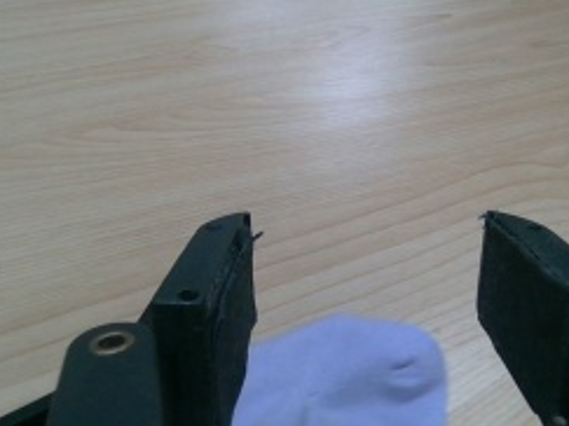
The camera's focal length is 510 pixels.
**what is distance of the surface at (x=497, y=335) to the camera
Reply in plain English.**
Its depth is about 92 mm.

**Which is nearer to the camera, would you say: the surface at (x=546, y=69) or the surface at (x=366, y=129)? Reply in plain English.**
The surface at (x=366, y=129).

**The surface at (x=139, y=122): less than 180 mm from camera? Return a boolean.**
false

**i need the depth for the surface at (x=455, y=181)
Reply in plain English.**
264 mm, roughly.

**Is the surface at (x=439, y=78) farther from the camera than the surface at (x=506, y=181), or is it the other way around? Reply in plain English.**
I think the surface at (x=439, y=78).

**How distant is the surface at (x=546, y=69) from the surface at (x=455, y=181)? Reply in plain English.**
My estimate is 143 mm.

**Measure how far the surface at (x=497, y=335) and the surface at (x=366, y=129) are from each other. Reply in plain English.**
Around 207 mm, point to point.

